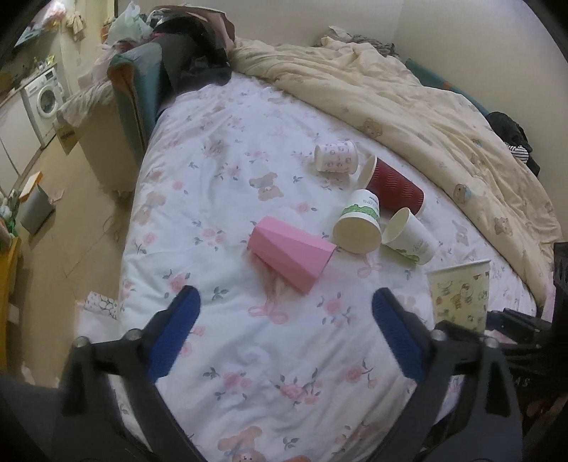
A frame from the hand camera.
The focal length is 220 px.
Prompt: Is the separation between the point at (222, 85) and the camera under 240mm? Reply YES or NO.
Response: NO

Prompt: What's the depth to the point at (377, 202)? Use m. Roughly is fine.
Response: Approx. 0.31m

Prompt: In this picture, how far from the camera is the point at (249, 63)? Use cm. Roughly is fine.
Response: Approx. 67cm

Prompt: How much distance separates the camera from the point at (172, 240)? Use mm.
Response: Approx. 264mm

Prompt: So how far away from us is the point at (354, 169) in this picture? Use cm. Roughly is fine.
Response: Approx. 39cm

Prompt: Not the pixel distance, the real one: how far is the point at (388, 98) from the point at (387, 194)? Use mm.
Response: Approx. 558mm

